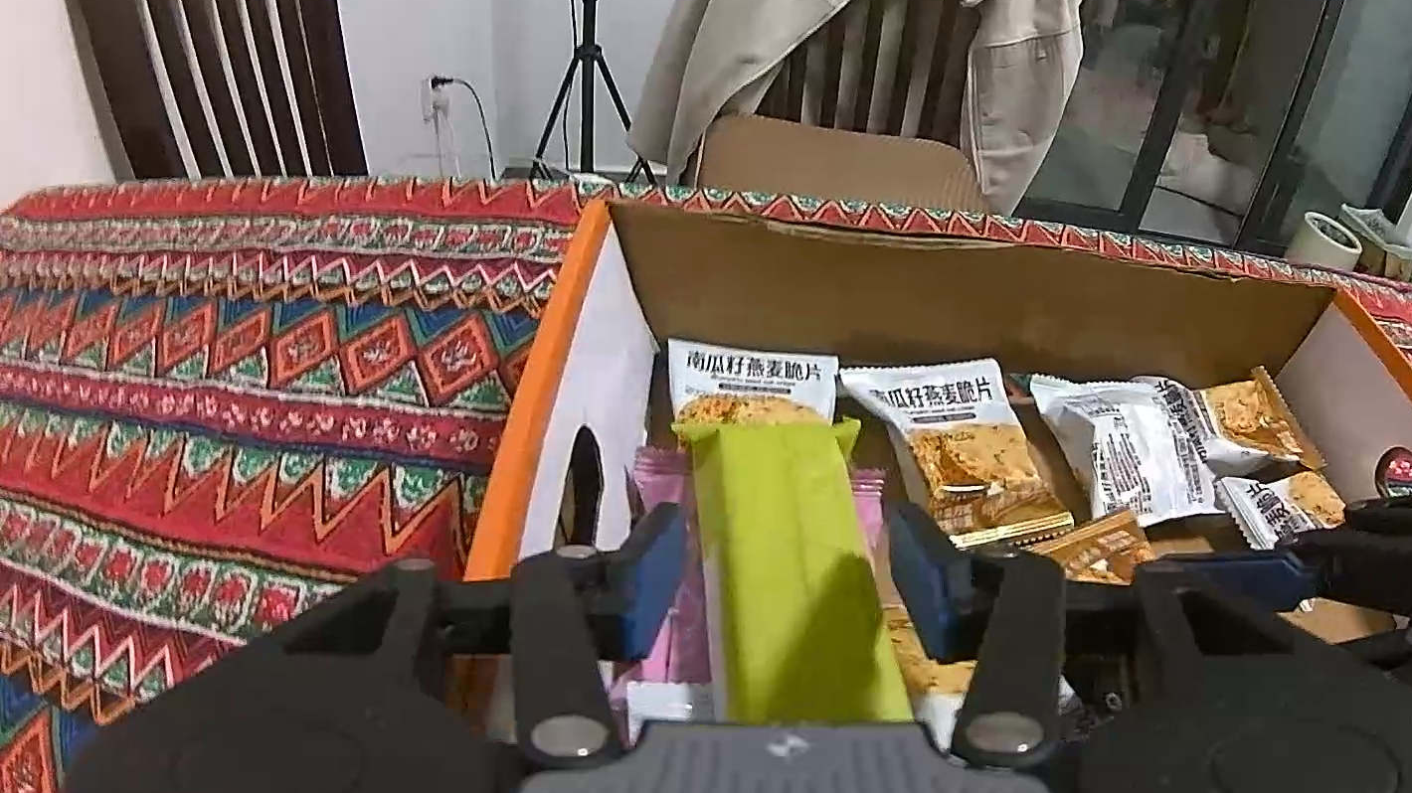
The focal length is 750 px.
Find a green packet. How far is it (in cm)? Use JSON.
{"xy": [795, 568], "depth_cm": 16.3}
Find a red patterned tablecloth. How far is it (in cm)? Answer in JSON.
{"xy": [250, 351], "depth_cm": 24.6}
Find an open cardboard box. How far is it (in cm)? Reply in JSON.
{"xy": [954, 282], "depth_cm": 26.2}
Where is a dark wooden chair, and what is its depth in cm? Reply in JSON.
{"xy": [208, 3], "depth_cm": 48.5}
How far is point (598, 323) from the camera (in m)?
0.21
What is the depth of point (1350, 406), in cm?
25.4
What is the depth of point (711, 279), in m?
0.26
